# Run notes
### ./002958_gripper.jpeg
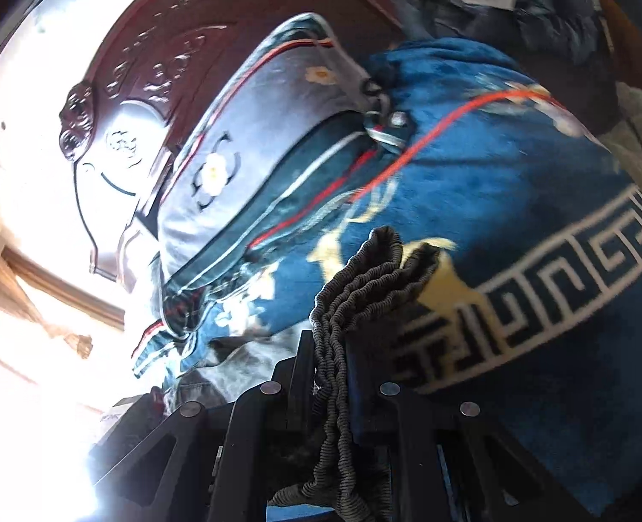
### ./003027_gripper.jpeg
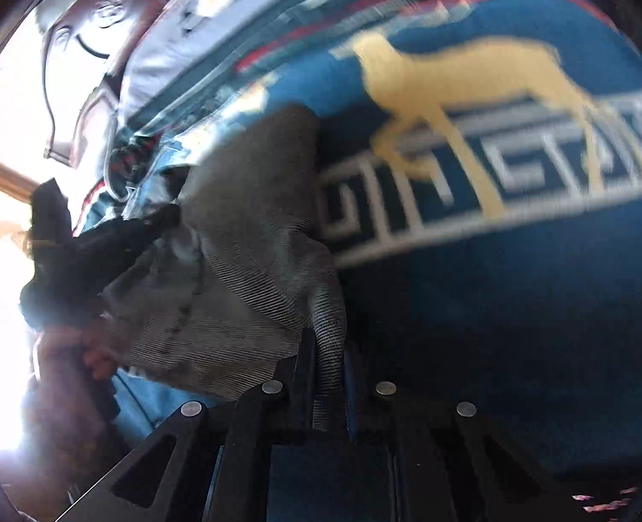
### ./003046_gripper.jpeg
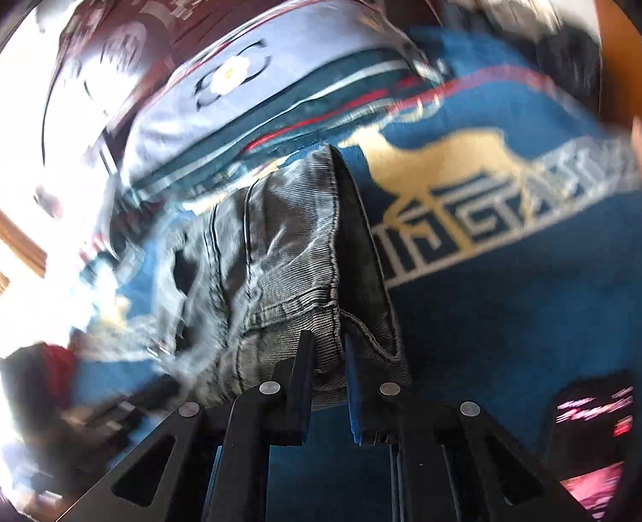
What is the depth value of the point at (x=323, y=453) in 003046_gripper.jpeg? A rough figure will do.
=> 14 cm
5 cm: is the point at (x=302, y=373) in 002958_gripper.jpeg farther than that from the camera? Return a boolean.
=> True
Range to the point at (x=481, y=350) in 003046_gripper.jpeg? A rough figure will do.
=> 13 cm
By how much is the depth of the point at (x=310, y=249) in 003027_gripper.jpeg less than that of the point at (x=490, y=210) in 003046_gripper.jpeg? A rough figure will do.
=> 5 cm
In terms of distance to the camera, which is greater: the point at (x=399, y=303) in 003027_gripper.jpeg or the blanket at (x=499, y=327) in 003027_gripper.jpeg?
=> The point at (x=399, y=303) in 003027_gripper.jpeg
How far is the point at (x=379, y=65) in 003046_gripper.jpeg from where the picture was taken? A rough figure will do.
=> 29 cm
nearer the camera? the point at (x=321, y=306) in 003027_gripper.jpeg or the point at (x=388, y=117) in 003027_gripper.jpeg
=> The point at (x=321, y=306) in 003027_gripper.jpeg
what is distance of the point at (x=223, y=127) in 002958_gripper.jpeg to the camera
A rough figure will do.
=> 43 cm
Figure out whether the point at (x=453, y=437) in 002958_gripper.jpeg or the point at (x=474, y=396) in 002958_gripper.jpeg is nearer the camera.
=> The point at (x=453, y=437) in 002958_gripper.jpeg
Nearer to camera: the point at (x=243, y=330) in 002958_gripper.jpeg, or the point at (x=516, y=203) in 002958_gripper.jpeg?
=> The point at (x=516, y=203) in 002958_gripper.jpeg
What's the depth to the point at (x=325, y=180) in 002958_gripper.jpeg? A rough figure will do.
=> 33 cm
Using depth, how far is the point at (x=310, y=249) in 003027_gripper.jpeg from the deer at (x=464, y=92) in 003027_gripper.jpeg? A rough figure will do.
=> 12 cm
